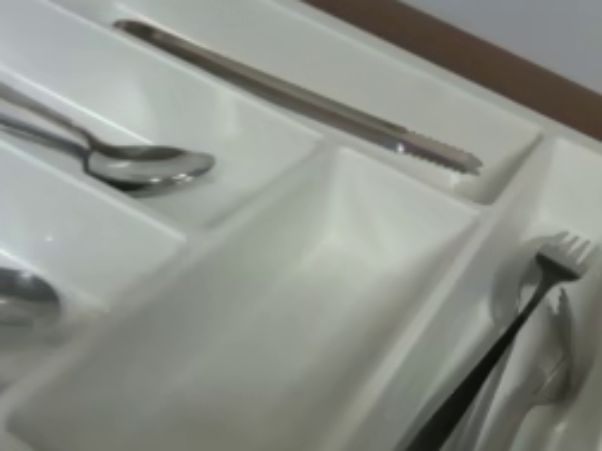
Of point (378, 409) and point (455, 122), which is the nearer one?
point (378, 409)

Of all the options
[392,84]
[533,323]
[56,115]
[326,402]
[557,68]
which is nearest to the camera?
[326,402]

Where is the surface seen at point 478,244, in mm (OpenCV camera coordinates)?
(78, 8, 331)

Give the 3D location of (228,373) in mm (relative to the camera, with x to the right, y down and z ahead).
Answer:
(-26, 58, 314)

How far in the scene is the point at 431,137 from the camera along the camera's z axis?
0.45 meters

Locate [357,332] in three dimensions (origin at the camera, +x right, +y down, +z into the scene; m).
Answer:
(0.026, 0.047, 0.342)

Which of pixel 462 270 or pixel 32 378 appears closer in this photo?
pixel 32 378

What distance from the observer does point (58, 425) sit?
0.26 meters

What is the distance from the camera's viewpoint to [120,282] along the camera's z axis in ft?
1.06

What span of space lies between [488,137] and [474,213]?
106 mm

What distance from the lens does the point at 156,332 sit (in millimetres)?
293

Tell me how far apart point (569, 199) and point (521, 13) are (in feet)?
0.80

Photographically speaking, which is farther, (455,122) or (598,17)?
(598,17)

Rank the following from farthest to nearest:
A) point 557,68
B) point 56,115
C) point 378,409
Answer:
1. point 557,68
2. point 56,115
3. point 378,409

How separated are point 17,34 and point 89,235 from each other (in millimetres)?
175

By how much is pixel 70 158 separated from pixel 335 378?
0.579ft

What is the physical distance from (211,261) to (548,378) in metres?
0.15

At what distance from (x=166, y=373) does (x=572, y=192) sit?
0.24 metres

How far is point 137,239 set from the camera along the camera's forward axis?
311 millimetres

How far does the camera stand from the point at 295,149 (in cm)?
38.4

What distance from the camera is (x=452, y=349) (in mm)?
334

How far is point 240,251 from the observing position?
0.32 m

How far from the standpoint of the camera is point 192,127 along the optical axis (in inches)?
16.12
